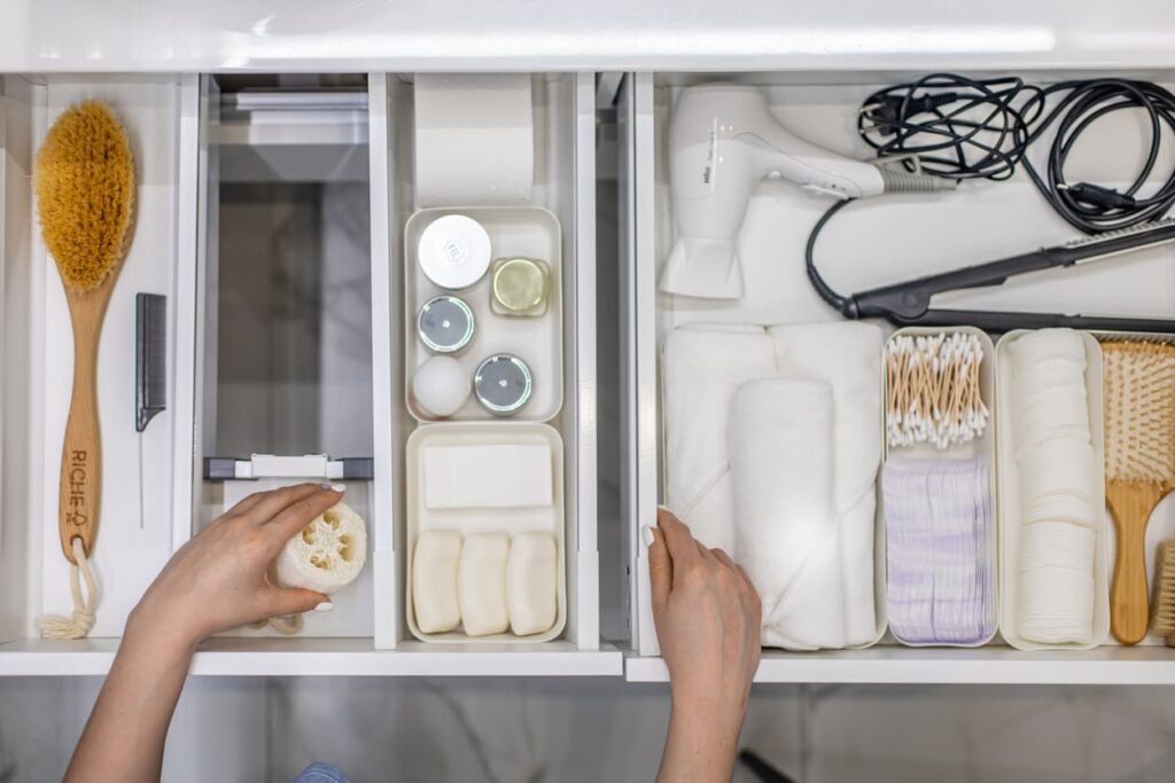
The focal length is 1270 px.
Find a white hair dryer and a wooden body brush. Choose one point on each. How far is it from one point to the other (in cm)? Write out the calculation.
White hair dryer: at (733, 172), depth ~ 95.5 cm
Wooden body brush: at (90, 280), depth ~ 96.0 cm
Difference across the image ~ 49.2 cm
Depth difference = 96.0 - 95.5 = 0.5 cm
Total distance = sqrt(difference across the image**2 + depth difference**2) = sqrt(49.2**2 + 0.5**2) = 49.2 cm
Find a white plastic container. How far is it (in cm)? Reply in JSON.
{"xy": [1014, 501], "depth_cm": 95.1}
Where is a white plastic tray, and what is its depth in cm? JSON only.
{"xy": [960, 453], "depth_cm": 96.1}
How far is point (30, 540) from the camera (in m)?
0.982
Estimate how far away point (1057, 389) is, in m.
0.928
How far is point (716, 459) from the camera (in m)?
0.944
